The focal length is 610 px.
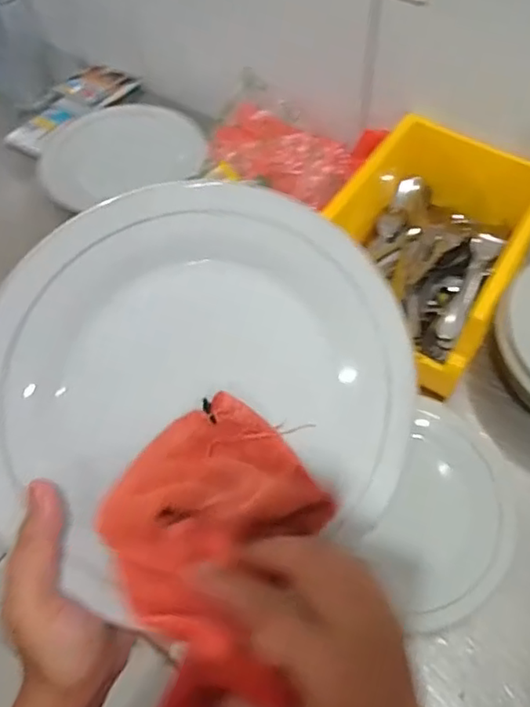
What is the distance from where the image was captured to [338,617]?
0.279 m

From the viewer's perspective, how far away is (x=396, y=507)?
63.1 centimetres

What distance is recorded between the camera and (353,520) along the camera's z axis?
1.131ft

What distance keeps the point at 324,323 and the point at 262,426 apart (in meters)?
0.065

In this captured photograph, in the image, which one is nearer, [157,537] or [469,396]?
[157,537]

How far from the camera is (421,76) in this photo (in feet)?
2.219

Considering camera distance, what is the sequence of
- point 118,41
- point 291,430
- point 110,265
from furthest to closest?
point 118,41
point 291,430
point 110,265

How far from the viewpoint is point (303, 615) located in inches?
10.97

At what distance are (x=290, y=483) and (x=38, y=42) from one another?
2.969ft

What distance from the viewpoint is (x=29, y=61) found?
95.5cm

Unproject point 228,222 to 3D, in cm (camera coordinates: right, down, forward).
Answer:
(-1.8, -7.0, 31.7)

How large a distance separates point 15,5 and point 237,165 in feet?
1.424

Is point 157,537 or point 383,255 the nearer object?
point 157,537

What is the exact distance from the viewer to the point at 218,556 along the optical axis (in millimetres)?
298

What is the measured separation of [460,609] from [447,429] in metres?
0.164

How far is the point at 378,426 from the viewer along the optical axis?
1.128 feet

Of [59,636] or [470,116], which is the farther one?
[470,116]

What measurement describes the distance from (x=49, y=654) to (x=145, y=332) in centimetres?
15.2

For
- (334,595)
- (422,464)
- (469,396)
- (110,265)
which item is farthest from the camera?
(469,396)

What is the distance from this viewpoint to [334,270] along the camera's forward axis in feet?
1.084

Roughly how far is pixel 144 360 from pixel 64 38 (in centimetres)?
91.9

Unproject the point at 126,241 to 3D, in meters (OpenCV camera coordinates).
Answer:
(-0.068, -0.058, 0.310)

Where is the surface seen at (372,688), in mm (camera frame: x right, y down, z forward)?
(48, 140, 273)
